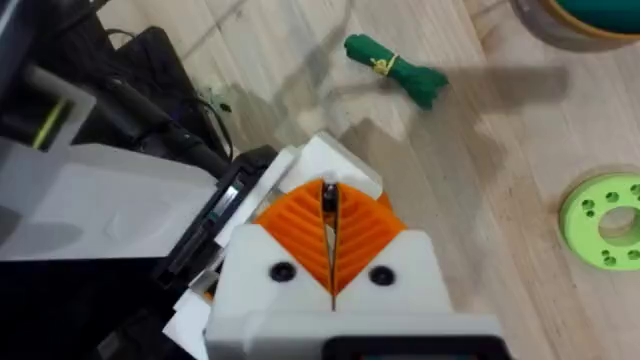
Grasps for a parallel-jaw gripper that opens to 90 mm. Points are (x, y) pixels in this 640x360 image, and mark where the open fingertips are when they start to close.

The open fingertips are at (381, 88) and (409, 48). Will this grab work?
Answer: Yes

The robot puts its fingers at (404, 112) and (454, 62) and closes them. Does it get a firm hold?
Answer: Yes

